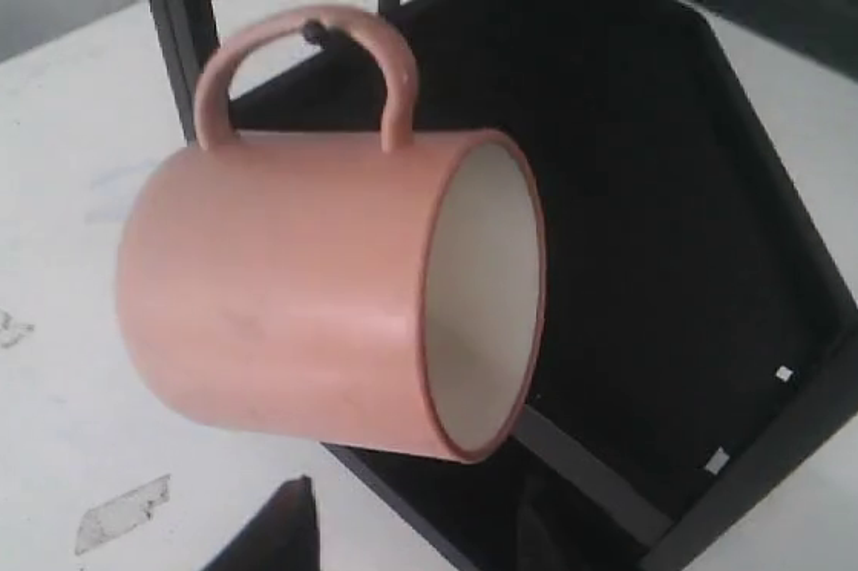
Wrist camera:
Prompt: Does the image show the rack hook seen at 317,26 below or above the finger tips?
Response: The rack hook seen at 317,26 appears above the finger tips in the image.

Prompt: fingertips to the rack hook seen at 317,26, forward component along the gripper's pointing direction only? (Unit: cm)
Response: About 7 centimeters along the axis.

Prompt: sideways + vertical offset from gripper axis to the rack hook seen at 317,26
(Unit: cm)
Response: It's 2 centimeters left and 8 centimeters up.

